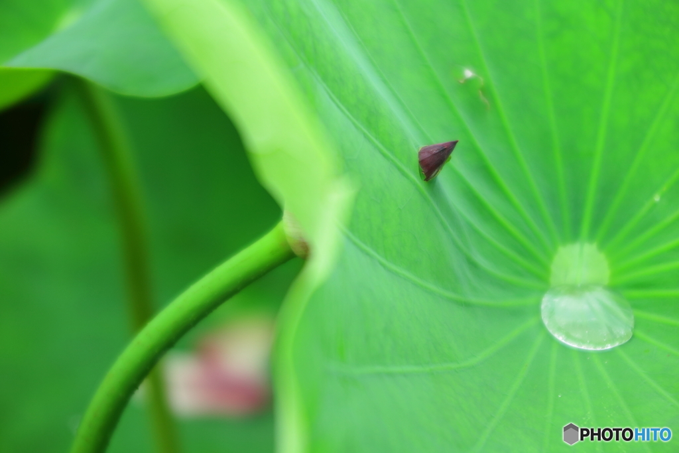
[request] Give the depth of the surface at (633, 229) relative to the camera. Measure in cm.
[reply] 24.0 cm
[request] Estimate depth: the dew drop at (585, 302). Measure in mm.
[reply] 230 mm
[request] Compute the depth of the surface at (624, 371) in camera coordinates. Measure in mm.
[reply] 217 mm
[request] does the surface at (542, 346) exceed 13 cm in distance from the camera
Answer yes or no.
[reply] Yes
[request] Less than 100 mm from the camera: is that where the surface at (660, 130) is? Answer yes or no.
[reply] No
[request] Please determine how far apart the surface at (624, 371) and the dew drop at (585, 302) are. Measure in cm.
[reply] 2.1 cm
